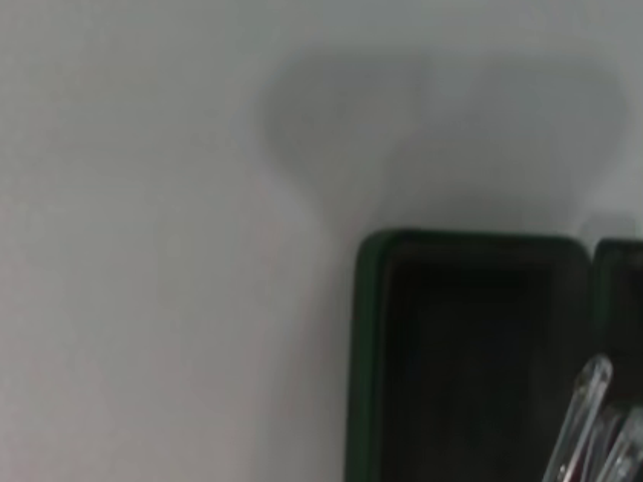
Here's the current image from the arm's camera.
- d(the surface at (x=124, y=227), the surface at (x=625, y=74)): 16.2cm
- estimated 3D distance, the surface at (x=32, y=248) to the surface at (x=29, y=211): 0.9cm
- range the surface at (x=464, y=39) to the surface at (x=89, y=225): 11.9cm
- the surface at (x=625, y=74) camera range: 28.8cm
